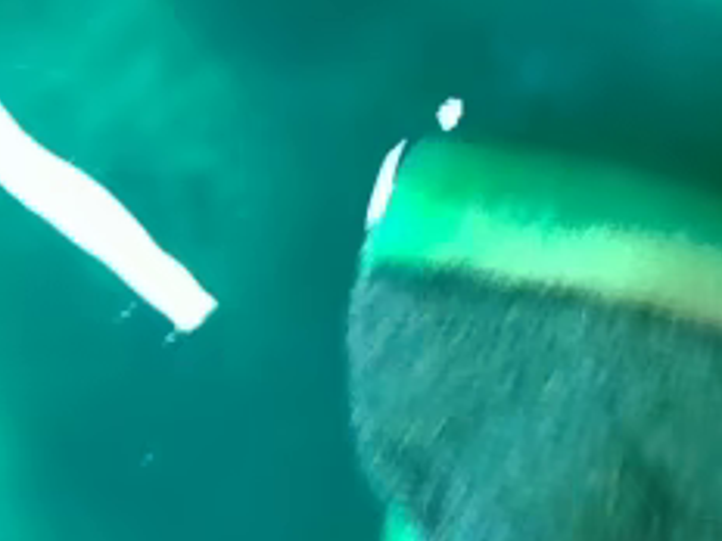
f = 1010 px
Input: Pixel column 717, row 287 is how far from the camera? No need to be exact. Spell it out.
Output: Eighty-nine millimetres
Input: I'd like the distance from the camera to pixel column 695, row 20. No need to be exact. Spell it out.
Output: One hundred five millimetres
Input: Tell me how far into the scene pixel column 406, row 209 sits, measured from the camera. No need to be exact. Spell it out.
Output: One hundred millimetres
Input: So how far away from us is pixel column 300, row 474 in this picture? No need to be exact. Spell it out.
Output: One hundred forty-two millimetres
